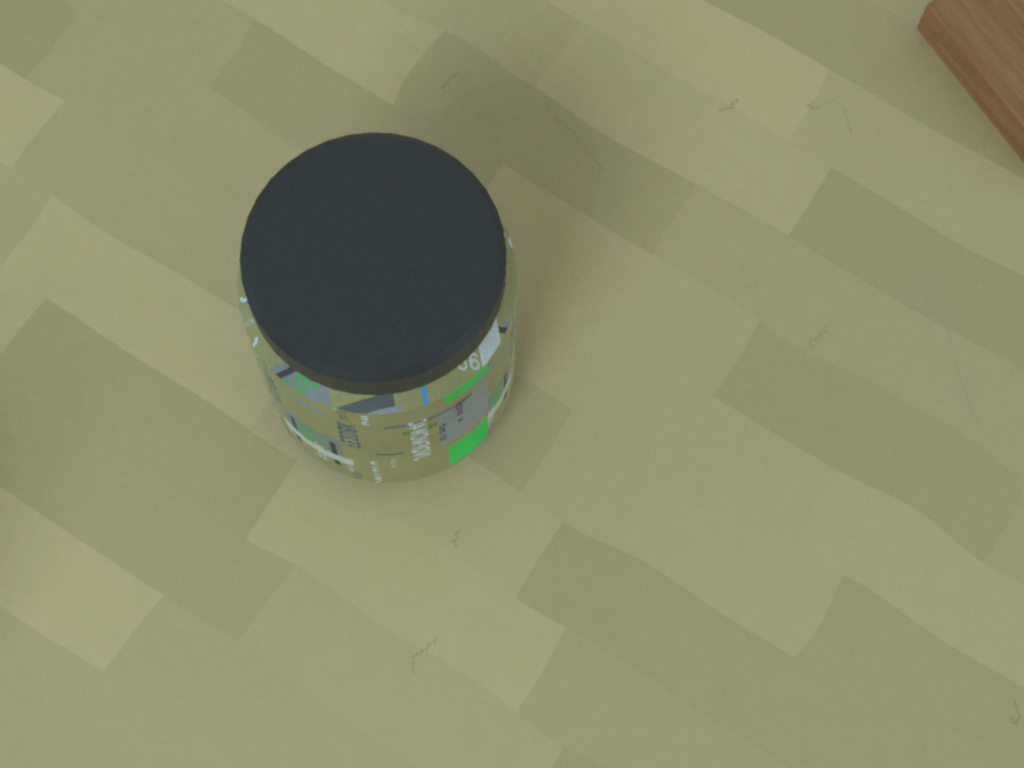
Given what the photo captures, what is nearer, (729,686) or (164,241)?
(729,686)

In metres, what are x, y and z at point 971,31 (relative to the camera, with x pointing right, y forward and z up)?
(0.139, 0.618, 0.106)

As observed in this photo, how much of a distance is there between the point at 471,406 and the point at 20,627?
148mm

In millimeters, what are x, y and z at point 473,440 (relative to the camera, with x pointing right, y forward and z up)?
(-11, 579, -16)

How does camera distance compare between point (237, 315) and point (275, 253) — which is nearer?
point (275, 253)

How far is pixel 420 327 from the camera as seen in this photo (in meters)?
0.504

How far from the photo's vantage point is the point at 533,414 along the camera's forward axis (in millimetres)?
600

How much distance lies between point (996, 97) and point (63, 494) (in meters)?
0.300

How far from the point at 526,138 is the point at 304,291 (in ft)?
0.464

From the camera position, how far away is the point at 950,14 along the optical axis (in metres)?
0.620

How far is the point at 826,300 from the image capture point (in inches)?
24.05

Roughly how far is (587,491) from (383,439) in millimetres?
78

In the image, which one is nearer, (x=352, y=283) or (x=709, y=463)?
(x=352, y=283)

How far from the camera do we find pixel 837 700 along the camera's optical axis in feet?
1.892

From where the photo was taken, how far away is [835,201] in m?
0.620

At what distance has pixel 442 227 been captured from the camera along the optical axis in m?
0.511

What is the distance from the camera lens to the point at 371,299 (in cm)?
50.6
